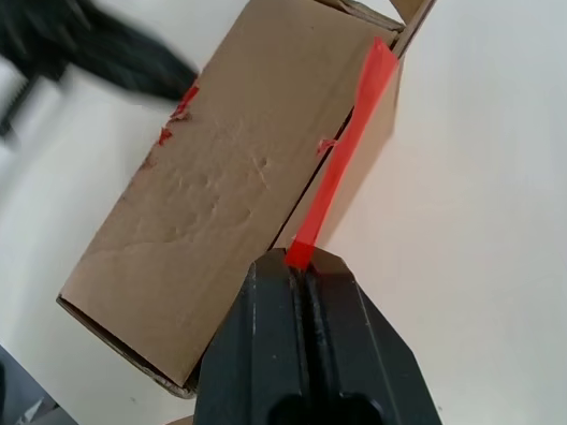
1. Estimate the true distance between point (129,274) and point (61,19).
The distance is about 12.0 centimeters.
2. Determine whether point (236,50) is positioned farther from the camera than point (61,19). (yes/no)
No.
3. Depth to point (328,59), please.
14.3 centimeters.
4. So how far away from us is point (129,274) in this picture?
Somewhere near 13.0 centimeters.
